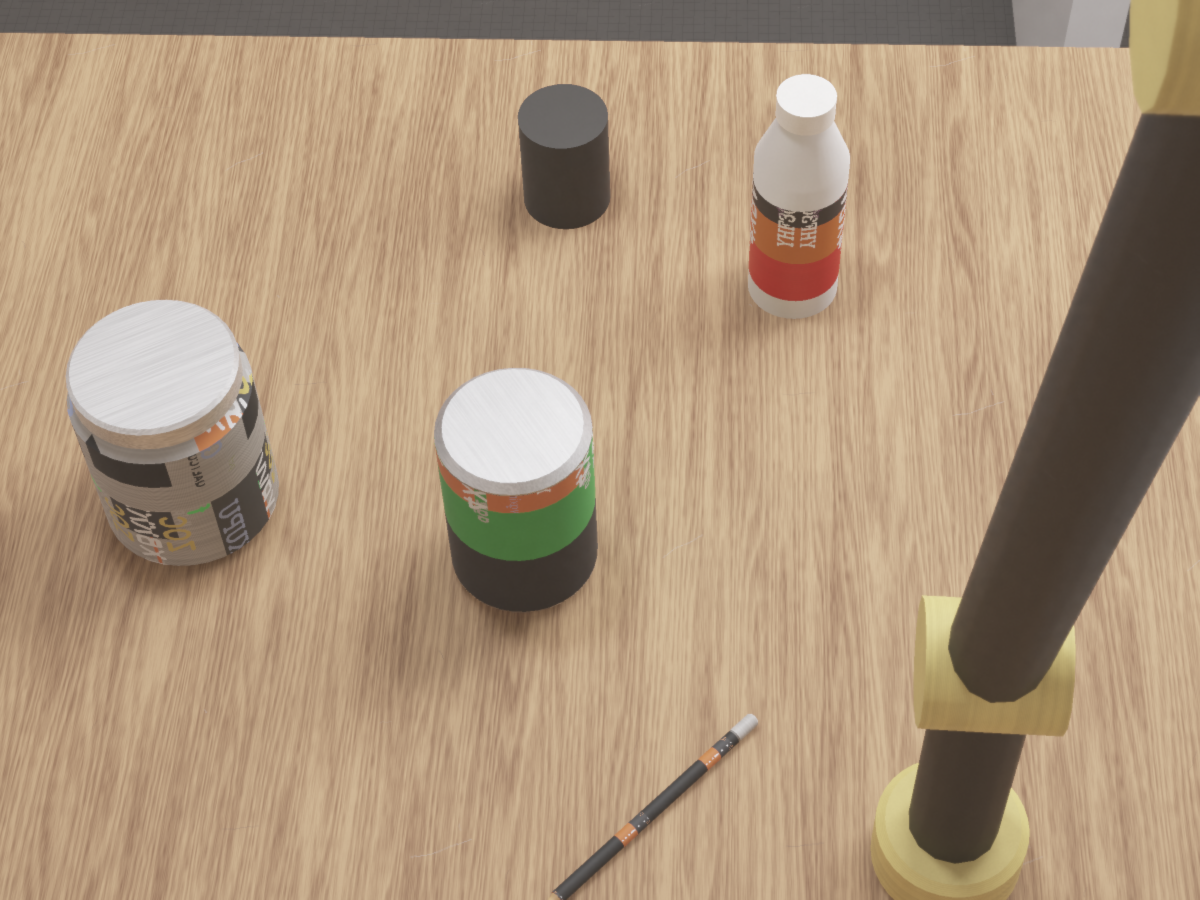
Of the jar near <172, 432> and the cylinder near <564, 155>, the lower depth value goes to the jar.
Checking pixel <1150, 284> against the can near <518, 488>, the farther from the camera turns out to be the can near <518, 488>.
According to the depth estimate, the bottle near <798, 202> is 108.6 centimetres from the camera.
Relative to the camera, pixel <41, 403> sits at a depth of 113.9 centimetres.
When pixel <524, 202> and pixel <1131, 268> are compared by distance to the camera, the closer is pixel <1131, 268>.
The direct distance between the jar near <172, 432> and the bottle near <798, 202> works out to 33.8 centimetres.
